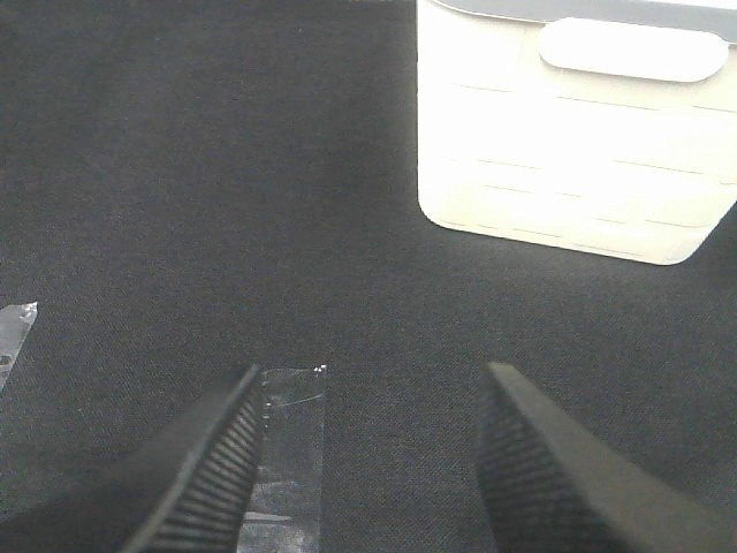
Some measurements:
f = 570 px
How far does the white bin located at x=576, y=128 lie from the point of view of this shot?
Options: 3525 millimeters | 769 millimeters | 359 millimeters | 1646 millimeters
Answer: 359 millimeters
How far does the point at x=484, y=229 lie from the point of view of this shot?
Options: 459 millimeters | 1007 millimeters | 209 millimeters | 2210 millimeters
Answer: 459 millimeters
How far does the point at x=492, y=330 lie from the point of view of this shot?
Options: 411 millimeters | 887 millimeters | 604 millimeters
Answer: 411 millimeters
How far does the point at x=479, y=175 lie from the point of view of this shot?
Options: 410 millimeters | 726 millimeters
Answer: 410 millimeters
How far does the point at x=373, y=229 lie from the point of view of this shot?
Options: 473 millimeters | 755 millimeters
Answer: 473 millimeters
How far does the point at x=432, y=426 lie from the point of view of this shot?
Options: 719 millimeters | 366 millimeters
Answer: 366 millimeters
